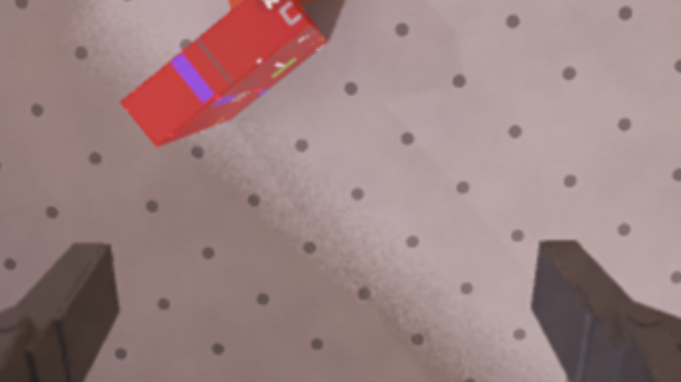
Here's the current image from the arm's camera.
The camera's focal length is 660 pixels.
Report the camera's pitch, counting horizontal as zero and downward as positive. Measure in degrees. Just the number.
80
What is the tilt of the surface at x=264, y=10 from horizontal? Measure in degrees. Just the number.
0
